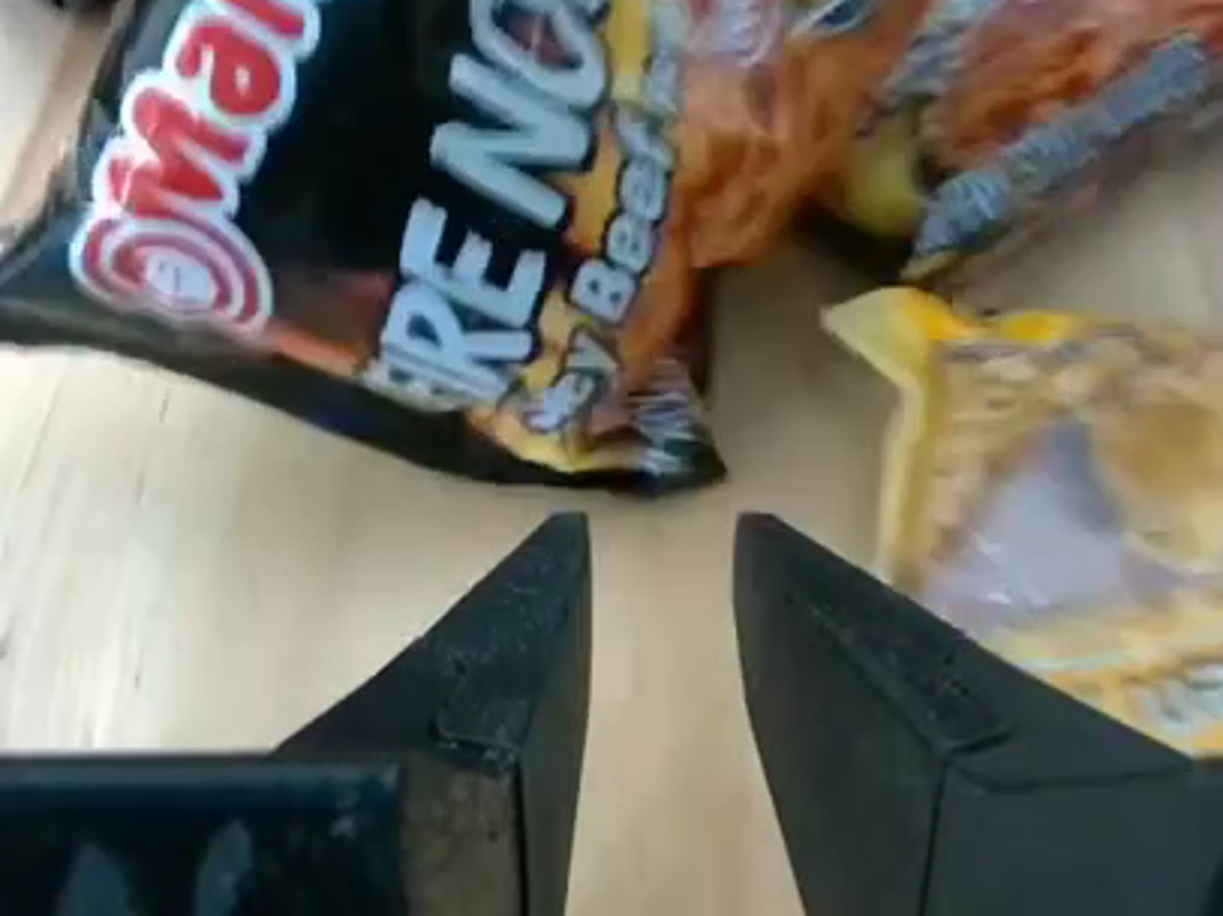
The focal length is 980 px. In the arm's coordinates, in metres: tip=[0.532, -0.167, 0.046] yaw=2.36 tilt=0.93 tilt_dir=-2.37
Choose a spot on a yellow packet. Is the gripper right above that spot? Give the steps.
Yellow packet: pixel (1197, 527)
Where the gripper would land: (642, 668)
Error right in the picture ≈ 0.065 m
Error up in the picture ≈ 0.005 m
Picture right, in the arm's axes = (cos(yaw), sin(yaw)) = (cos(2.36), sin(2.36)) = (-0.710, 0.704)
Picture up, in the arm's axes = (-sin(yaw), cos(yaw)) = (-0.704, -0.710)
Move = error right · picture right + error up · picture up = 0.065 · (-0.710, 0.704) + 0.005 · (-0.704, -0.710) = (-0.050, 0.042) m
Goal = tip + move = (0.532, -0.167) + (-0.050, 0.042) = (0.482, -0.125) m
Distance to move = √((-0.050)² + 0.042²) = 0.065 m
Lined up (within 0.02 m)? 0.065 ≥ 0.02, so no
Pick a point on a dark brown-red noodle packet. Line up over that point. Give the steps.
Dark brown-red noodle packet: pixel (392, 136)
Where the gripper would land: (642, 668)
Error right in the picture ≈ -0.032 m
Error up in the picture ≈ 0.039 m
Picture right, in the arm's axes = (cos(yaw), sin(yaw)) = (cos(2.36), sin(2.36)) = (-0.710, 0.704)
Picture up, in the arm's axes = (-sin(yaw), cos(yaw)) = (-0.704, -0.710)
Move = error right · picture right + error up · picture up = -0.032 · (-0.710, 0.704) + 0.039 · (-0.704, -0.710) = (-0.005, -0.050) m
Goal = tip + move = (0.532, -0.167) + (-0.005, -0.050) = (0.527, -0.217) m
Distance to move = √((-0.005)² + (-0.050)²) = 0.050 m
Already lined up (within 0.02 m)? 0.050 ≥ 0.02, so no
